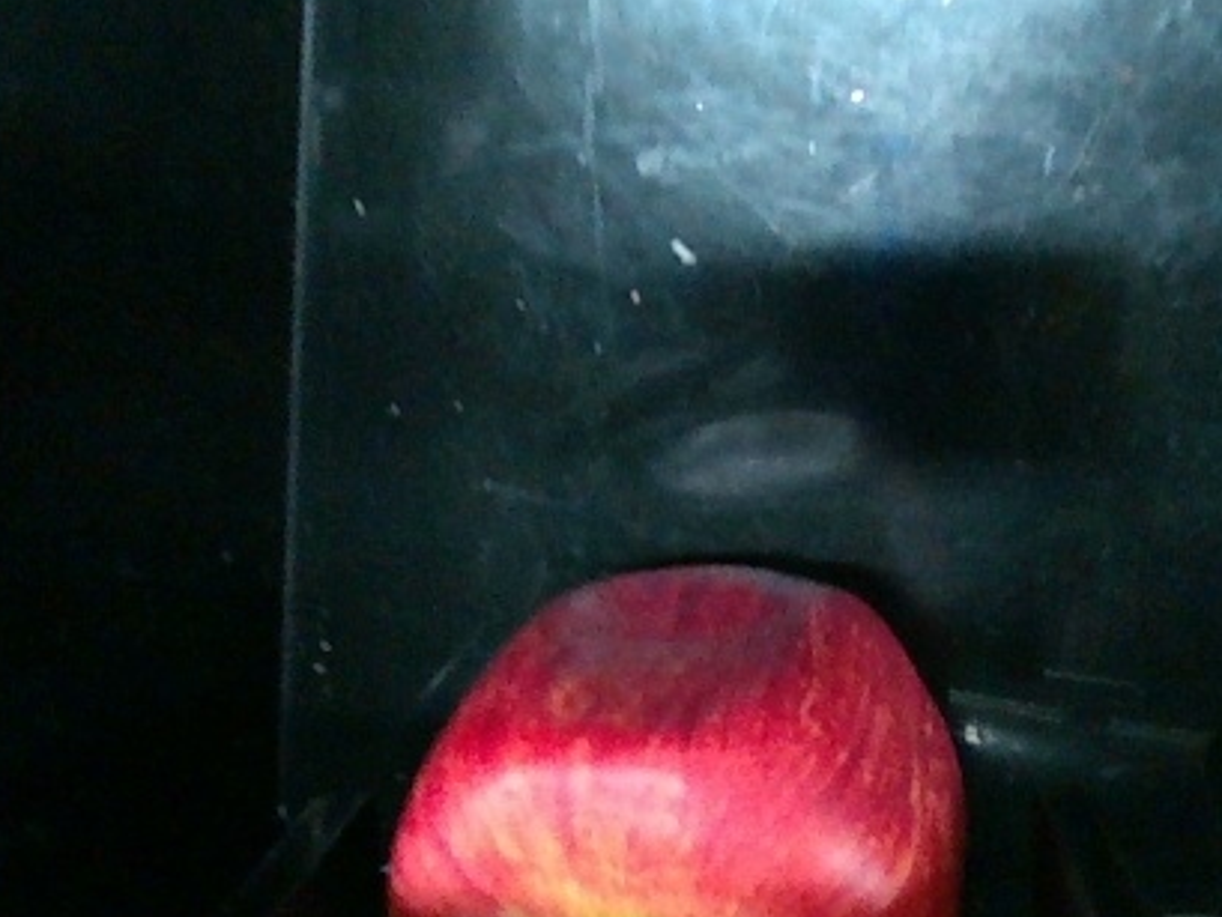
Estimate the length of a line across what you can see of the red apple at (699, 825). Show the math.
Real span ≈ 6.4 cm
Endpoints: (398, 825), (963, 825)
Apparent span = 963 - 398 = 565 px
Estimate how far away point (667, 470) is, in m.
0.173
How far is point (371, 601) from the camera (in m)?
0.184
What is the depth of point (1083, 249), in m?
0.157
